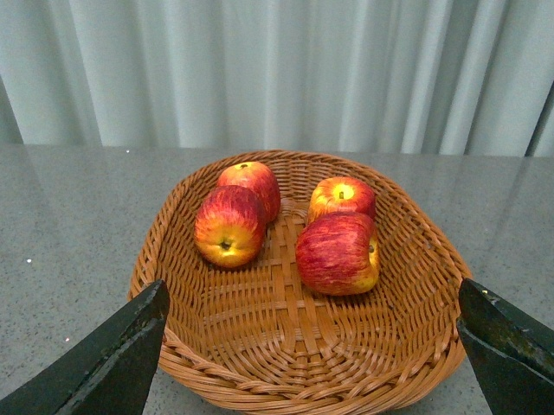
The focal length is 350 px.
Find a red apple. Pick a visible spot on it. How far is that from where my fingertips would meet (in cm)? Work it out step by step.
Where the fingertips would meet: at (307, 285), depth ~ 10.2 cm
Red apple: at (253, 175), depth ~ 35.6 cm
Ahead = object depth - fingertip depth = 35.6 - 10.2 = 25.4 cm
Right of the fingertips ~ -3.3 cm
Down from the fingertips ~ -6.0 cm
Distance = sqrt(ahead**2 + right**2 + down**2) = sqrt(25.4**2 + (-3.3)**2 + (-6.0)**2) = 26.3 cm
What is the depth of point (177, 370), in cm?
17.1
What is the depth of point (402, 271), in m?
0.293
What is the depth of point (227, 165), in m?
0.409
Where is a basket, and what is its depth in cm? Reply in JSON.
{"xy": [258, 343], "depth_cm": 25.0}
